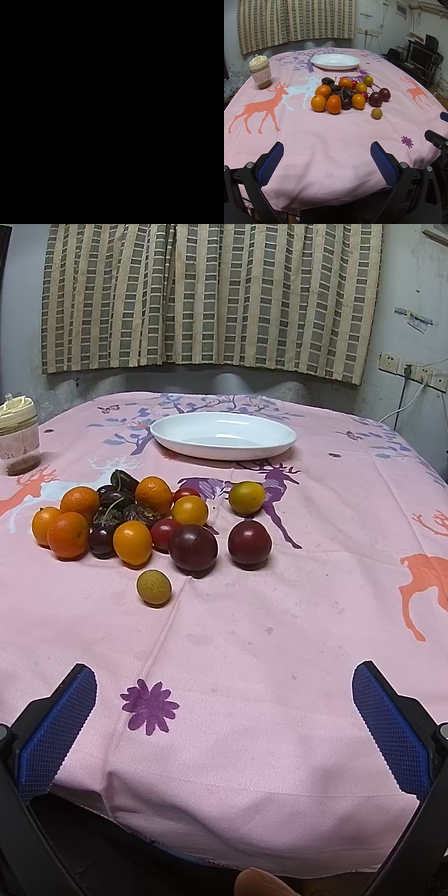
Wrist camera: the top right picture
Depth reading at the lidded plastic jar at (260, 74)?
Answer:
28.9 cm
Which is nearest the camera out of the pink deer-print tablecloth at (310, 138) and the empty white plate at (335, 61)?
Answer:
the pink deer-print tablecloth
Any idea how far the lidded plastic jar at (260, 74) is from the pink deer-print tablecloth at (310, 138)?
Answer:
30.0 cm
